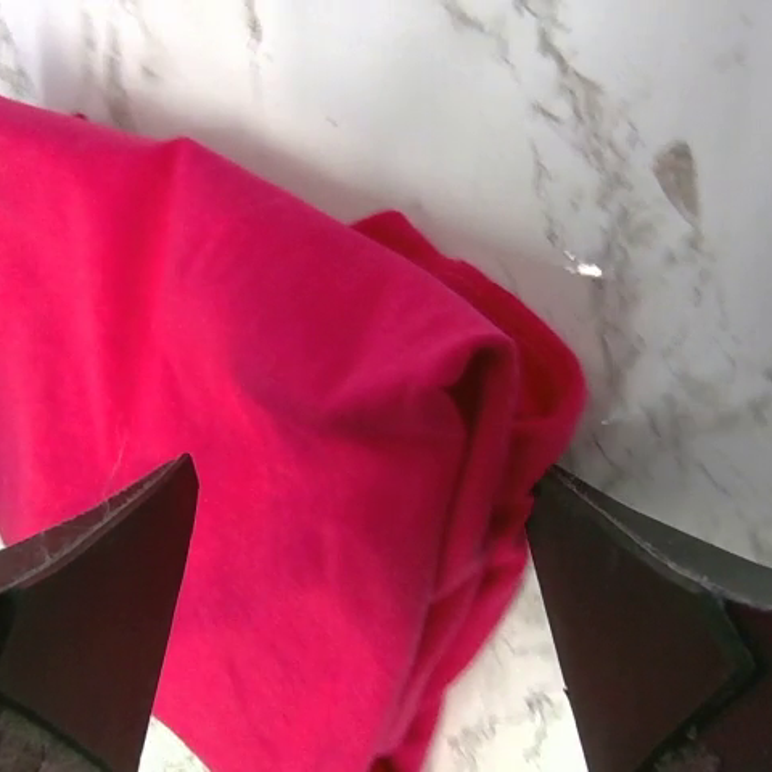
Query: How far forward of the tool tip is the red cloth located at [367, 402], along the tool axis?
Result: ~0.5 centimeters
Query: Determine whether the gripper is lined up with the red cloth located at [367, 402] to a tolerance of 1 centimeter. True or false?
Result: false
